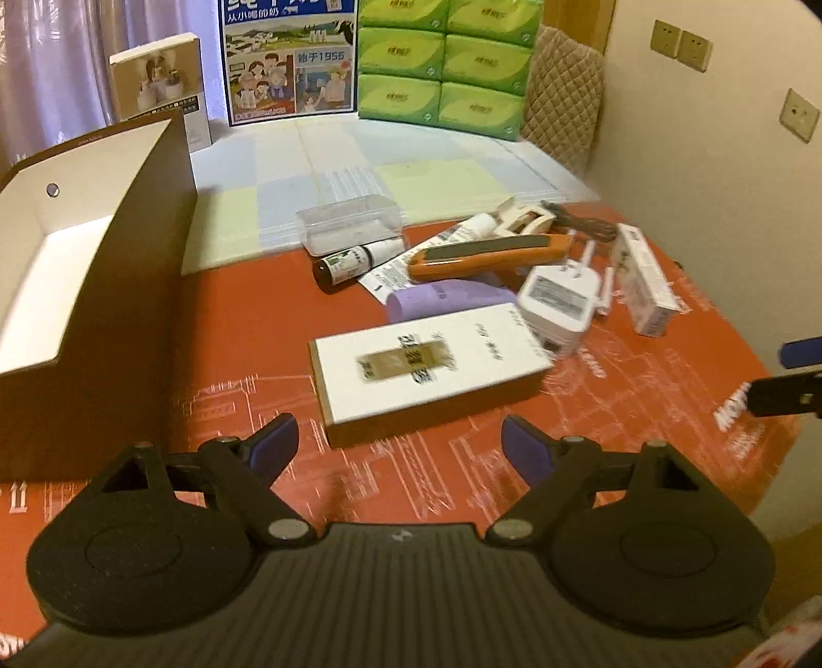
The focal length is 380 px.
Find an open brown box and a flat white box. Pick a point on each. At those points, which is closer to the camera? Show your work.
Open brown box: at (103, 288), depth ≈ 15.2 cm
Flat white box: at (431, 365), depth ≈ 22.3 cm
Compare the depths: 15.2 < 22.3
Closer to the camera: open brown box
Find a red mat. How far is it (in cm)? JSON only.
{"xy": [246, 319], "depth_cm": 28.4}
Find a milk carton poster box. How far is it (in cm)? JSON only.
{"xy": [287, 57], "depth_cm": 48.5}
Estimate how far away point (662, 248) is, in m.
0.814
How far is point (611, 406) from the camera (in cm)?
25.0
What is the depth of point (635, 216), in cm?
86.6
